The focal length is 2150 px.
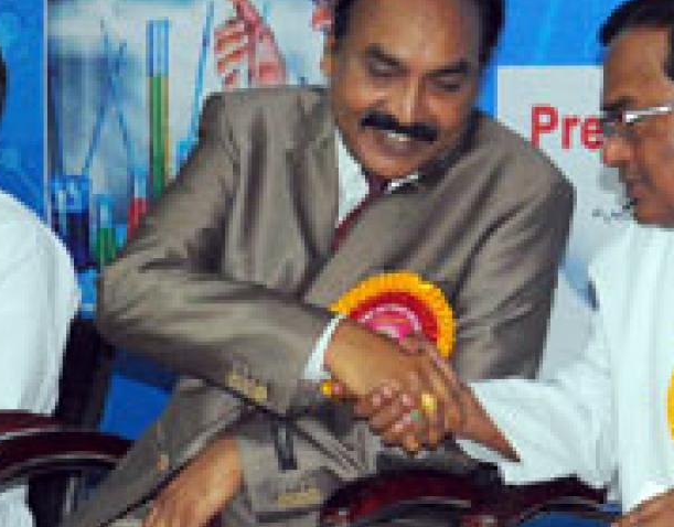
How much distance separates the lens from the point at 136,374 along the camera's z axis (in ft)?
16.6

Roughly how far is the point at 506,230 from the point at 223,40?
1.48 m

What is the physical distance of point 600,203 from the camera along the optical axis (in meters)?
4.26

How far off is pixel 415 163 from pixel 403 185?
0.14ft

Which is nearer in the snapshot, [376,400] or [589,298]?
[376,400]

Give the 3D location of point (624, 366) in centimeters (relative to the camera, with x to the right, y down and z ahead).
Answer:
(44, 16, 330)

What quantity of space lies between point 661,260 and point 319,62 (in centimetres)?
159

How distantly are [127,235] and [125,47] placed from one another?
1.45 feet

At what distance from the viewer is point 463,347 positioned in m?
3.56

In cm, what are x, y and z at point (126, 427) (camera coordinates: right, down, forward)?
(-50, 39, 512)

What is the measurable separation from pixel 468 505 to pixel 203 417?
605 mm

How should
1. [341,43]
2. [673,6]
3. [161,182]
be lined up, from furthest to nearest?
[161,182]
[341,43]
[673,6]

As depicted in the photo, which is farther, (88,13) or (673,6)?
(88,13)

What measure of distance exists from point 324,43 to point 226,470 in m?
1.46

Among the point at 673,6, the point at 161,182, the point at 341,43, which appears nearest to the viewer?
the point at 673,6

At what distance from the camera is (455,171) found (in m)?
3.67

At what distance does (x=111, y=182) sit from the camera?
511cm

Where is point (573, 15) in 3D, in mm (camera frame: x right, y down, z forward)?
(466, -489, 4263)

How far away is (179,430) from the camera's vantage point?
3.76m

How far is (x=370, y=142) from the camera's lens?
3665mm

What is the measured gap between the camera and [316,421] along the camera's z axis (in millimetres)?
3589

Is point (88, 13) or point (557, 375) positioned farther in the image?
point (88, 13)

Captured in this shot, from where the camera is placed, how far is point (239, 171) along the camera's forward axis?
3774 mm
